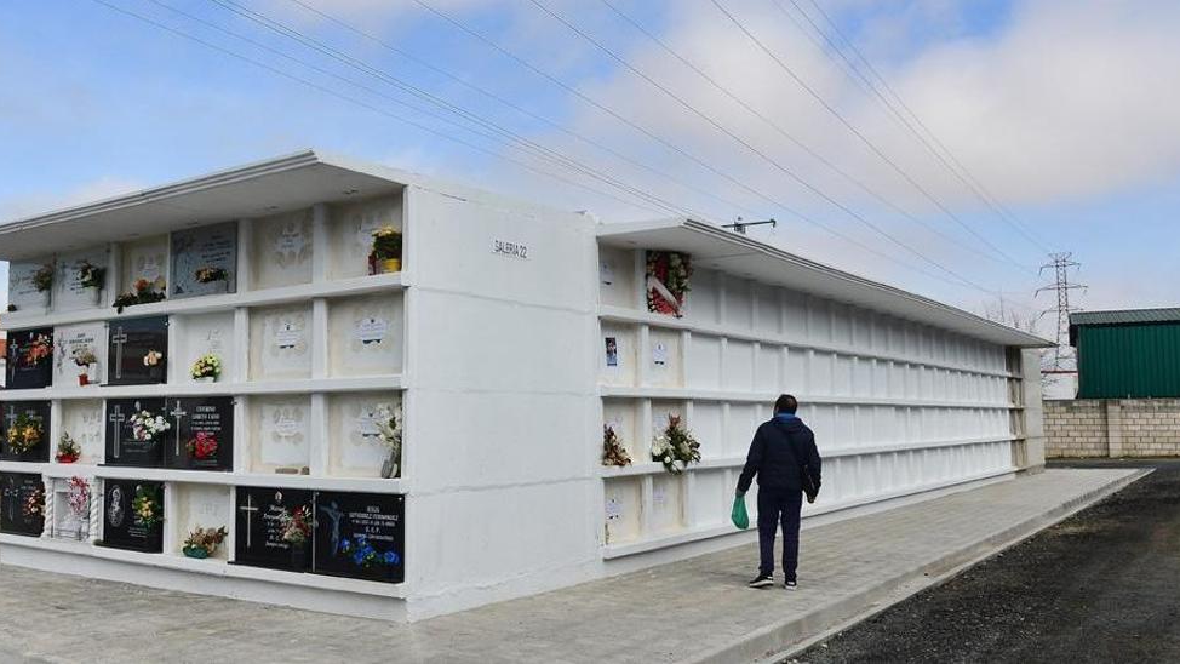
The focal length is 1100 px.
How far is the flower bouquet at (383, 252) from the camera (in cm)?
901.6
